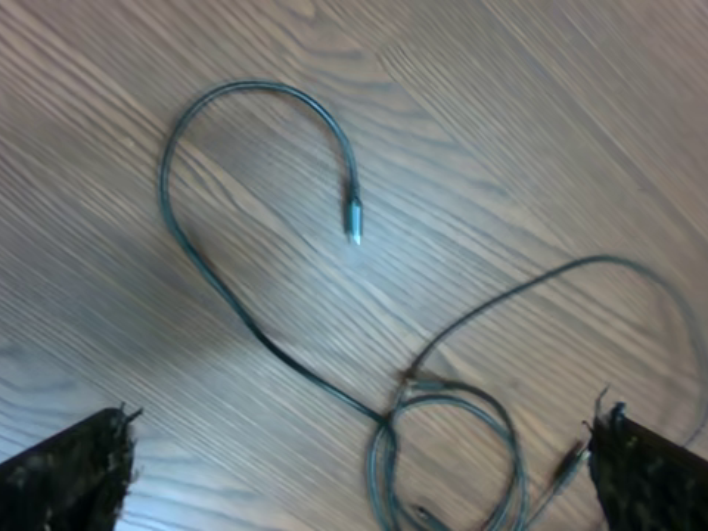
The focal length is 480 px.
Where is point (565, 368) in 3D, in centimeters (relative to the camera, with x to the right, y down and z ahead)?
(17.1, 8.2, 38.0)

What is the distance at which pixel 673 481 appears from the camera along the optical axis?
0.224ft

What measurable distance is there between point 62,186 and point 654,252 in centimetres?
44.0

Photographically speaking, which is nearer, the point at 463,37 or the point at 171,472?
the point at 171,472

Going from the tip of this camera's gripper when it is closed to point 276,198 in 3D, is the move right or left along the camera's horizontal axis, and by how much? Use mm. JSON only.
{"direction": "left", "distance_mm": 53}

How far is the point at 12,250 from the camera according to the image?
29.1cm

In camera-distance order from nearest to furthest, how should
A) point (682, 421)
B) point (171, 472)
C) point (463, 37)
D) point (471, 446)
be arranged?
point (171, 472) < point (463, 37) < point (471, 446) < point (682, 421)

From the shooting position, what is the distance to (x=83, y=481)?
80mm

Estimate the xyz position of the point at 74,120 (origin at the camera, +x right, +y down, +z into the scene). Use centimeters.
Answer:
(-17.0, -8.8, 29.3)

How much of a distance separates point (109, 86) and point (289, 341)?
0.645ft

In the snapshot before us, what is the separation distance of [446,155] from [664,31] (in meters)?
0.218

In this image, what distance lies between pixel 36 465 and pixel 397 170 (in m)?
0.297

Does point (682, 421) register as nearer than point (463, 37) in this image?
No

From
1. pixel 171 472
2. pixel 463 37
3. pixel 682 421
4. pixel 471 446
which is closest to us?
pixel 171 472

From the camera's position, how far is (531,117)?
35.9 cm

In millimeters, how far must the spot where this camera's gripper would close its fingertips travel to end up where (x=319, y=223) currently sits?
244

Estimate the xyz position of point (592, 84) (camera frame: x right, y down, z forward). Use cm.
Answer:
(18.7, -14.2, 36.8)

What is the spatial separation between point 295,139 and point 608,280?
27.1cm

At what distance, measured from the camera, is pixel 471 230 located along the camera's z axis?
35.4 centimetres

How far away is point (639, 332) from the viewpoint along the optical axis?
15.48 inches

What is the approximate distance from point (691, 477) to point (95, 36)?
349 mm

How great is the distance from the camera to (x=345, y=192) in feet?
1.090

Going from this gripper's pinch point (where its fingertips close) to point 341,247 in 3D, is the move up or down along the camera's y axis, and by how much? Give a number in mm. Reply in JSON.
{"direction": "up", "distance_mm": 47}

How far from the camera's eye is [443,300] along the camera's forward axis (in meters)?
0.353

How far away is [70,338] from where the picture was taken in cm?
30.1

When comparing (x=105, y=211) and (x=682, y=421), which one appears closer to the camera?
(x=105, y=211)

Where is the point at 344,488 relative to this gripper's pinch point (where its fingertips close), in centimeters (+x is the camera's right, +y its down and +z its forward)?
(-0.8, 12.8, 25.1)
